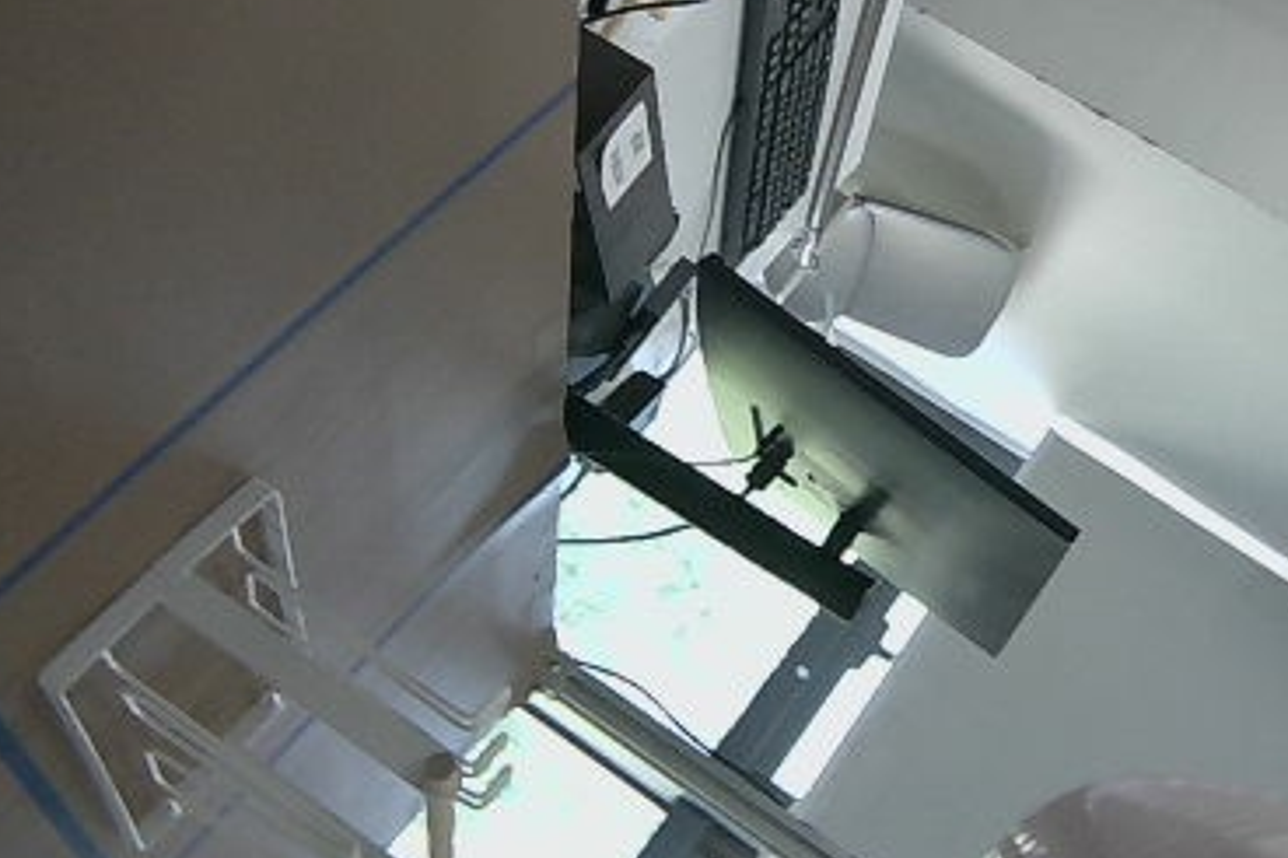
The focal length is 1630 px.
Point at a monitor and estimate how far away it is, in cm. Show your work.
Location: (890, 492)
Opposite edges: (704, 358), (1036, 591)
Apparent size = √((1036 - 704)² + (591 - 358)²) = 406 px
Physical size ≈ 31.2 cm
Depth = focal length · physical size / apparent size = 1630 · 31.2 / 406 = 125.3 cm
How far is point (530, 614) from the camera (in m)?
1.341
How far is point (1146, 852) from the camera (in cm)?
21.2
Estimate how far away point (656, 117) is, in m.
1.079
